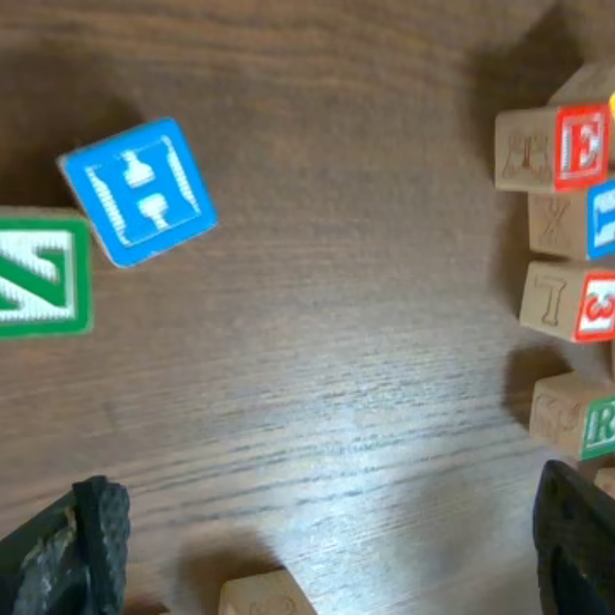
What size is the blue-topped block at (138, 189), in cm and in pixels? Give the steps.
Real span ≈ 3.1 cm
Endpoints: (115, 137), (166, 250)
Span in the image = √((166 − 115)² + (250 − 137)²) = 124 px
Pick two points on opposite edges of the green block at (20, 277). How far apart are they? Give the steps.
Real span ≈ 3.1 cm
Endpoints: (17, 208), (23, 336)
Span in the image = √((23 − 17)² + (336 − 208)²) = 128 px
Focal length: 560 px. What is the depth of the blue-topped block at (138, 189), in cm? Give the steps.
Distance = focal length × real span / span in the image = 560 × 3.1 / 124 = 14.0 cm
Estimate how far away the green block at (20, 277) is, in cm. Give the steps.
Distance = focal length × real span / span in the image = 560 × 3.1 / 128 = 13.6 cm
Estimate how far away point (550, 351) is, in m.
0.278
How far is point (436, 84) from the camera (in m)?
0.211
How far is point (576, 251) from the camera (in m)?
0.231
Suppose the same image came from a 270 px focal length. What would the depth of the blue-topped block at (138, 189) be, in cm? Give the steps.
Distance = focal length × real span / span in the image = 270 × 3.1 / 124 = 6.8 cm
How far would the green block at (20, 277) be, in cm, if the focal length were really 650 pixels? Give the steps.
Distance = focal length × real span / span in the image = 650 × 3.1 / 128 = 15.7 cm
